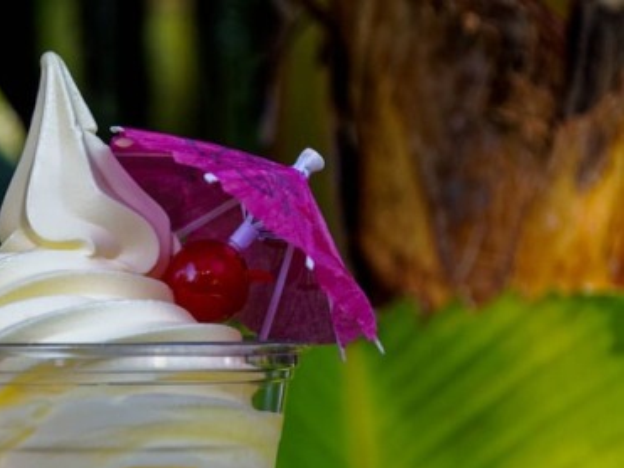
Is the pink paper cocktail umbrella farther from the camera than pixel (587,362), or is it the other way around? Pixel (587,362).
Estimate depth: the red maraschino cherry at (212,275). 499 millimetres.
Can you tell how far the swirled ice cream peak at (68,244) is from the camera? 513 millimetres.
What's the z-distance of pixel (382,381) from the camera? 655 millimetres.
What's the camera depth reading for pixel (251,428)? 490 millimetres.
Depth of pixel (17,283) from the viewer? 496 millimetres.
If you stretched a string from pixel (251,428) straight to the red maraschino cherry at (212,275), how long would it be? 36 millimetres.
